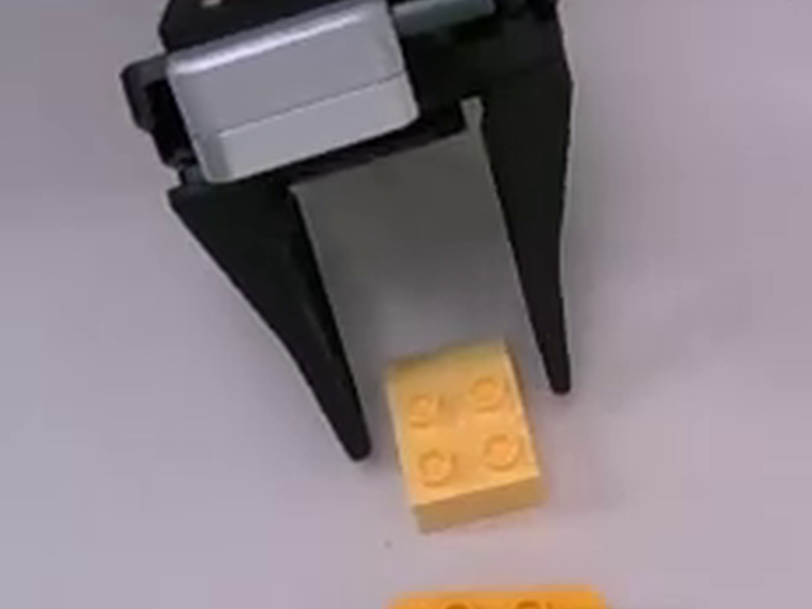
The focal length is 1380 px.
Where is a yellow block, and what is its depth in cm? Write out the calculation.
Pixel: (460, 411)
Edge pixels: (441, 355), (482, 514)
Apparent size = sqrt((482 - 441)^2 + (514 - 355)^2) = 164 px
Actual size ≈ 4.1 cm
Distance = focal length * actual size / apparent size = 1380 * 4.1 / 164 = 34.5 cm
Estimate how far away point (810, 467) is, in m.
0.337
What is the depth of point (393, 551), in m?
0.339
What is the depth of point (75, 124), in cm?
40.3
